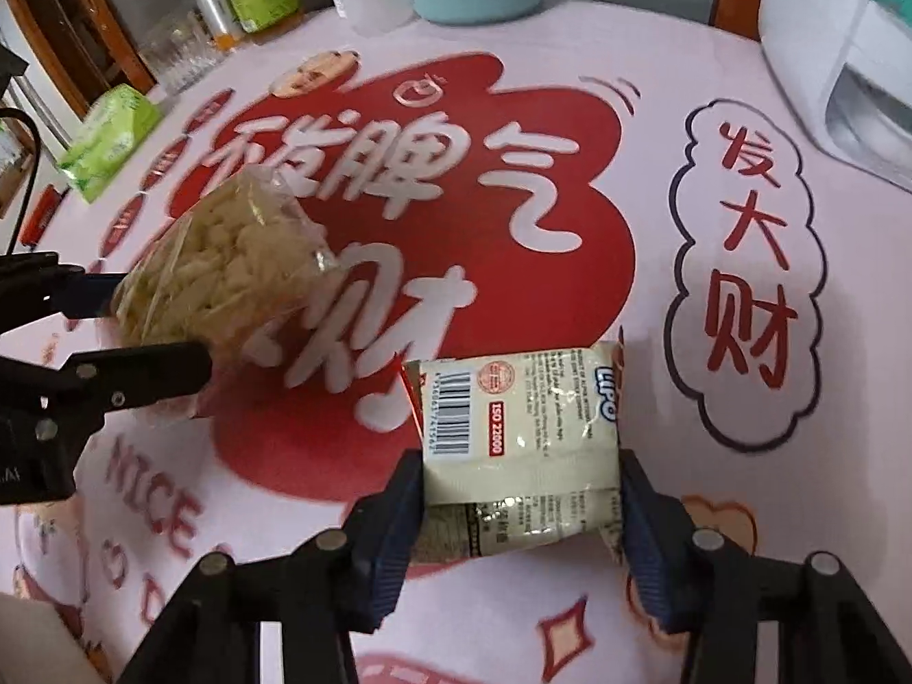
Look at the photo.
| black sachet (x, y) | No black sachet visible. |
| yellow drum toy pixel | Not in view. |
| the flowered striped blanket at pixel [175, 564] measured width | Flowered striped blanket not found. |
